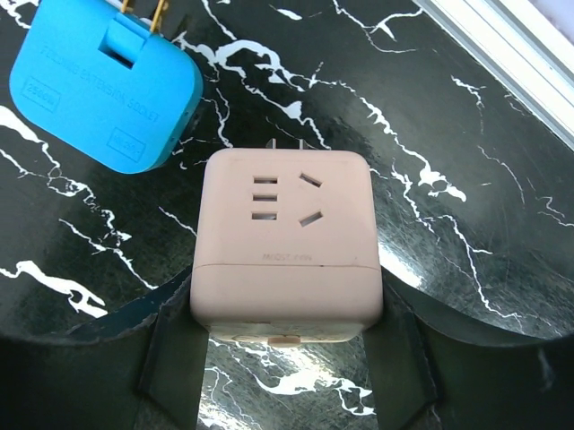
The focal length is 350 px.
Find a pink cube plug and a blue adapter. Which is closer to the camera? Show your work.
Pink cube plug: pixel (285, 243), depth ≈ 10.9 cm
Blue adapter: pixel (103, 85), depth ≈ 13.8 cm
Depths: 10.9 < 13.8
Closer to the camera: pink cube plug
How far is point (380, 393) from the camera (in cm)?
11.1
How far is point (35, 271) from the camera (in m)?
0.17
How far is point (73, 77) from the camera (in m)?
0.14
